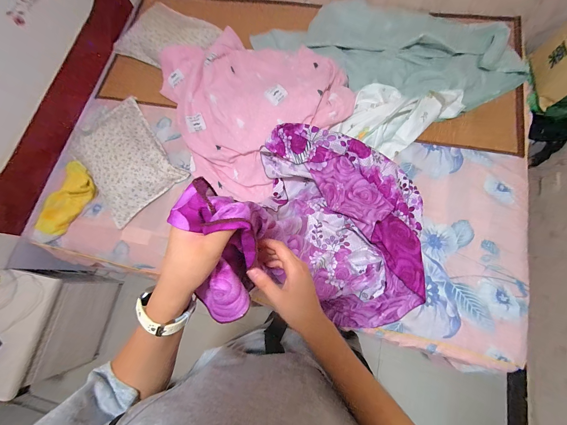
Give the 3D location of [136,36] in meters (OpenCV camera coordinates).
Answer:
(-0.678, -0.811, 1.121)

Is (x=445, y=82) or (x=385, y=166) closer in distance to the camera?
(x=385, y=166)

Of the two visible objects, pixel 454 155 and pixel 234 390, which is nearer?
pixel 234 390

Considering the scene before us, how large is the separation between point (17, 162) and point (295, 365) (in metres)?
1.301

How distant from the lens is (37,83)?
3.353ft

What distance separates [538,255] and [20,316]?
88.53 inches

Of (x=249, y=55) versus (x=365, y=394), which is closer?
(x=365, y=394)

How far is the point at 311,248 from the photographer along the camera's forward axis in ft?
2.297

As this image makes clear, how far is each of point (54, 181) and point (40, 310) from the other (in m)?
0.548

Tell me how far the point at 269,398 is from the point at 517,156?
1228mm

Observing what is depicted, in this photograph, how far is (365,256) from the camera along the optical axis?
773mm

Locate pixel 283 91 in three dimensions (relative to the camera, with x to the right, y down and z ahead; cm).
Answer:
(-0.1, -46.5, 93.3)

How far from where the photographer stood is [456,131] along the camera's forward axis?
1017 mm

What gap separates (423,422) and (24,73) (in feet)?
8.149

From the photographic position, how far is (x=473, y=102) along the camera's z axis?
1021 mm

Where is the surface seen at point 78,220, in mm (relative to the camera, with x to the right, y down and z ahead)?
(-848, 34, 1004)

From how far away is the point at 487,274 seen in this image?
0.840 meters

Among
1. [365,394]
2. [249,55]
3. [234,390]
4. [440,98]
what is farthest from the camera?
[249,55]

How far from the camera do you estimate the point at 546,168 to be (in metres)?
1.130

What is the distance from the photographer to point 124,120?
1.071 metres

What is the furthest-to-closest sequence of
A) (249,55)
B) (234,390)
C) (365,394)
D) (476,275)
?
(249,55), (476,275), (365,394), (234,390)

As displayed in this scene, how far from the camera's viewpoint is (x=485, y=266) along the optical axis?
2.788 ft

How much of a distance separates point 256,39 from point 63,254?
4.259ft
